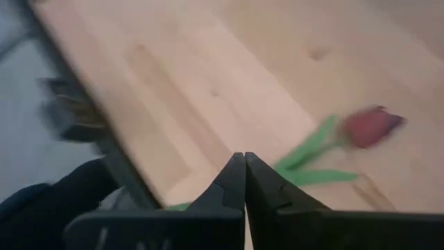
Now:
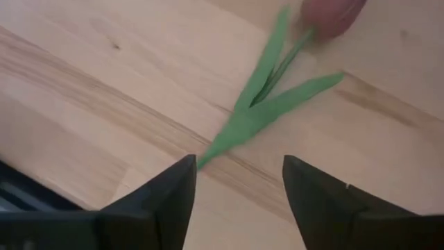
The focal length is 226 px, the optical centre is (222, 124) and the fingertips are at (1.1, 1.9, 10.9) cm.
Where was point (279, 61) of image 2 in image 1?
[318, 147]
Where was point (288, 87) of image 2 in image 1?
[317, 167]
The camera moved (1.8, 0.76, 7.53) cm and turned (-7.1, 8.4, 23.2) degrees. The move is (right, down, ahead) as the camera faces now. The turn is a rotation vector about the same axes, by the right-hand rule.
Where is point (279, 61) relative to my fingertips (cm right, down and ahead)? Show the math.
In image 1: (318, 147)
Lens distortion: small
Corrected for the turn = (318, 147) rotated by (7.1, -8.4, -23.2) degrees = (278, 88)
Disparity in y = 88 - 61 = 27 px
Pixels from centre = 88 - 124 = -36 px
Depth = (focal length × move down - pixels from centre × move ahead) / disparity = (226 × 0.76 - (-36) × 7.53) / 27 = (171.76 - (-271.08)) / 27 = 442.84 / 27 = 16.4 cm
Right of the camera = (x - centre x) × depth / focal length = (279 - 222) × 16.4 / 226 = 4.1 cm
Down from the camera = (y - centre y) × depth / focal length = (61 - 124) × 16.4 / 226 = -4.6 cm
From the fingertips = (right, down, depth) - fingertips = (4.1, -4.6, 16.4) - (1.1, 1.9, 10.9) = (3.0, -6.5, 5.5) cm
If I closed now, would that point be between the fingertips? no
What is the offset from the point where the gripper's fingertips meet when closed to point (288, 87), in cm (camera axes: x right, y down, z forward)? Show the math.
In image 1: (317, 167)
Lens distortion: small
Corrected for the turn = (317, 167) rotated by (7.1, -8.4, -23.2) degrees = (284, 106)
Disparity in y = 106 - 87 = 19 px
Pixels from centre = 106 - 124 = -18 px
Depth = (focal length × move down - pixels from centre × move ahead) / disparity = (226 × 0.76 - (-18) × 7.53) / 19 = (171.76 - (-135.54)) / 19 = 307.3 / 19 = 16.2 cm
Right of the camera = (x - centre x) × depth / focal length = (288 - 222) × 16.2 / 226 = 4.7 cm
Down from the camera = (y - centre y) × depth / focal length = (87 - 124) × 16.2 / 226 = -2.7 cm
From the fingertips = (right, down, depth) - fingertips = (4.7, -2.7, 16.2) - (1.1, 1.9, 10.9) = (3.6, -4.6, 5.3) cm
If I closed now, would that point be between the fingertips? no
